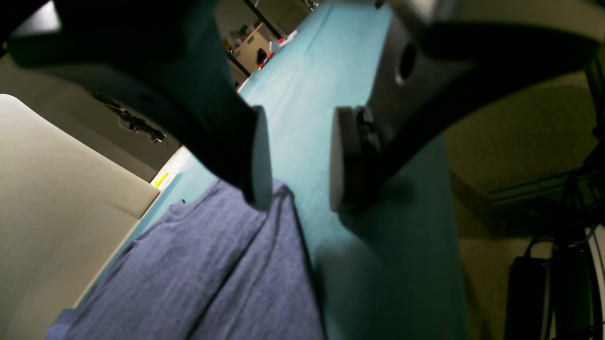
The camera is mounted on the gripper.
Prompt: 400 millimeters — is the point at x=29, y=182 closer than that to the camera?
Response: No.

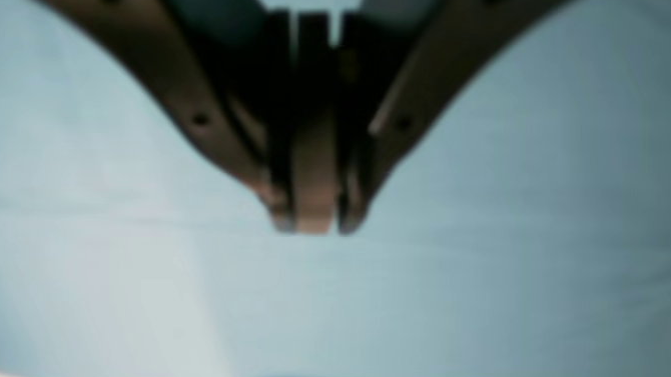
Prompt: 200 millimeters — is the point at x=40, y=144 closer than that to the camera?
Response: No.

